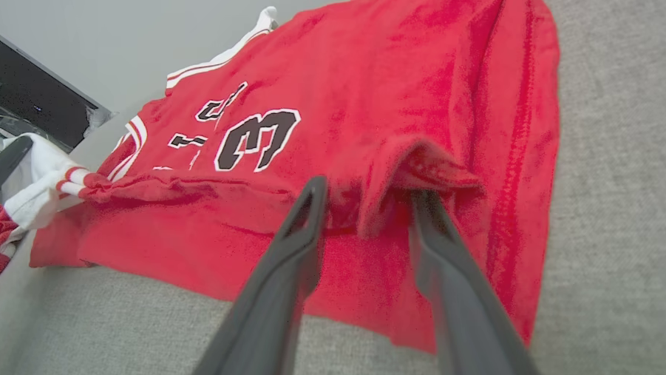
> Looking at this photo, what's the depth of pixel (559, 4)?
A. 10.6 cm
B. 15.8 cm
B
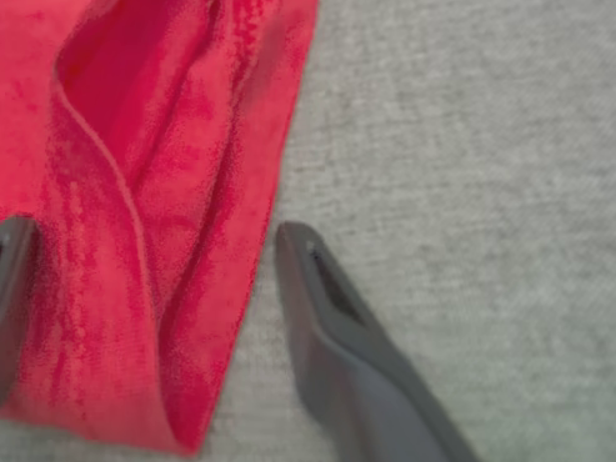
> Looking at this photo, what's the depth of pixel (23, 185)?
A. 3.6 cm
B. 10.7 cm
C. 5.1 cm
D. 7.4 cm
B
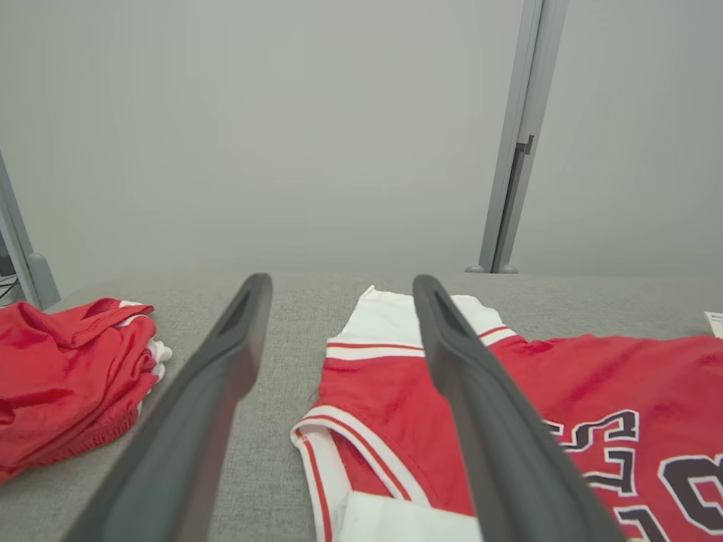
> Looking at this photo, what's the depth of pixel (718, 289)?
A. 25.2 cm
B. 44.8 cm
B
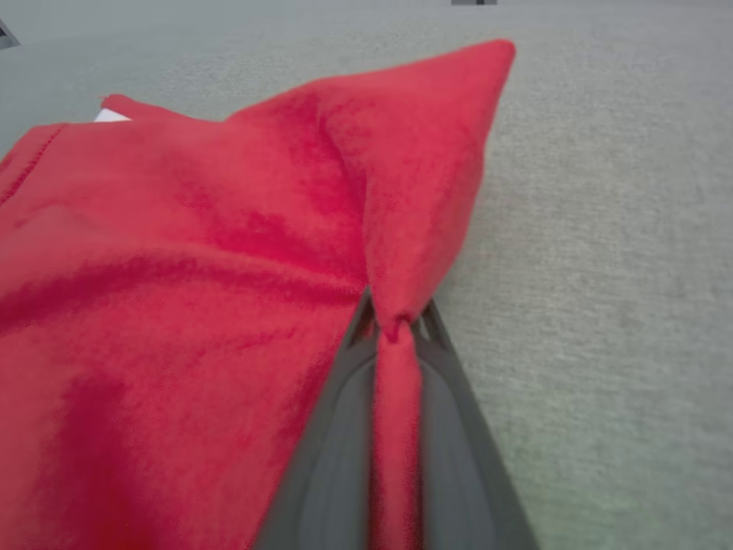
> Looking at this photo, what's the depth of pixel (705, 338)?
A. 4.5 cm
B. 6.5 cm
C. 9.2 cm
C
